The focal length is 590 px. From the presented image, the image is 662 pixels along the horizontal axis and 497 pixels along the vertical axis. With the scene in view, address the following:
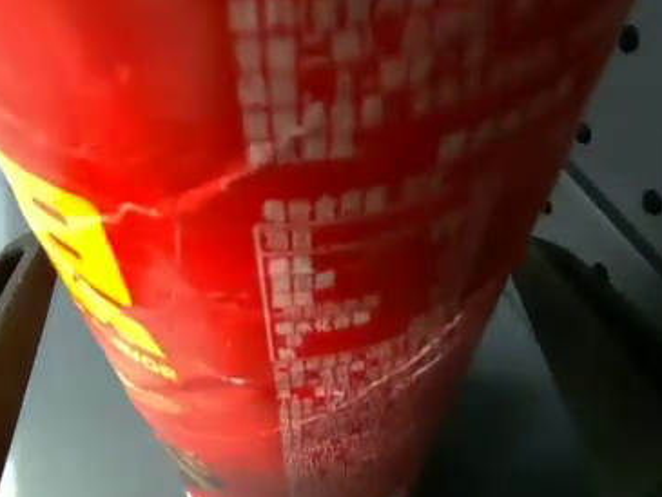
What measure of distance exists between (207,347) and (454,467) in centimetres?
14.7

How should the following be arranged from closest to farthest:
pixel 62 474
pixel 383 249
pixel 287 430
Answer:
1. pixel 383 249
2. pixel 287 430
3. pixel 62 474

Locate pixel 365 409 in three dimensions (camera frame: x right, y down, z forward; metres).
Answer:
(0.005, 0.022, 0.082)

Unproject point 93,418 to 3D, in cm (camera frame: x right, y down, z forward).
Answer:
(-8.2, 5.8, 19.3)

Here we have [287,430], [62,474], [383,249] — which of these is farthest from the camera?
[62,474]

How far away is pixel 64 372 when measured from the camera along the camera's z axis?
202 mm

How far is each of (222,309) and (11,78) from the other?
0.099ft

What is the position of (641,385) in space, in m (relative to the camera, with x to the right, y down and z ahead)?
(0.043, 0.019, 0.089)

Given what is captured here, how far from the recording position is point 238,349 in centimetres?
6.8

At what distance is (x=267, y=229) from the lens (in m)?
0.054

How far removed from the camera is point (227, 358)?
6.9cm

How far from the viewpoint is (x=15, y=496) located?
0.174 m

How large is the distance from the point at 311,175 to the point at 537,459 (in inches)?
6.82

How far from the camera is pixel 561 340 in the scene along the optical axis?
0.109m

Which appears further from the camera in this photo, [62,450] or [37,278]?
[62,450]

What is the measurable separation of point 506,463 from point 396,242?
0.158 metres

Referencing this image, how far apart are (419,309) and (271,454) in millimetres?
37

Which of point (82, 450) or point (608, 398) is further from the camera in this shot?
point (82, 450)

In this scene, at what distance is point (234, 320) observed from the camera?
0.208 feet

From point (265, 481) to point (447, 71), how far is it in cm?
7.5

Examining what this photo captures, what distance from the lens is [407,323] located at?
0.070m

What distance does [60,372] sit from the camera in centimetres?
20.2

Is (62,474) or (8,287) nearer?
(8,287)
